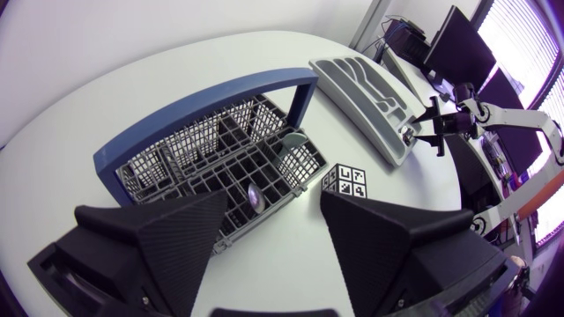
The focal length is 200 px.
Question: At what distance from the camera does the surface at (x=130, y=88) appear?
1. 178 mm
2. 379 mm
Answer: 2

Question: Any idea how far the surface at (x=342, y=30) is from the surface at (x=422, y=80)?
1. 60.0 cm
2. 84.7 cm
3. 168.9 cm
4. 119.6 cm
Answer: 1

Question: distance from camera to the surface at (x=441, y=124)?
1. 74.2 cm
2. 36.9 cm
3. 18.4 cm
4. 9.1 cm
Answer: 2

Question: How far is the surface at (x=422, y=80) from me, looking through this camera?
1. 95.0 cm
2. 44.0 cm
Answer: 1

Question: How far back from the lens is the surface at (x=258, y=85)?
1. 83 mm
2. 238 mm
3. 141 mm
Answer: 3

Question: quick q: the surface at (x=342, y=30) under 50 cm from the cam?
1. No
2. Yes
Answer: 1

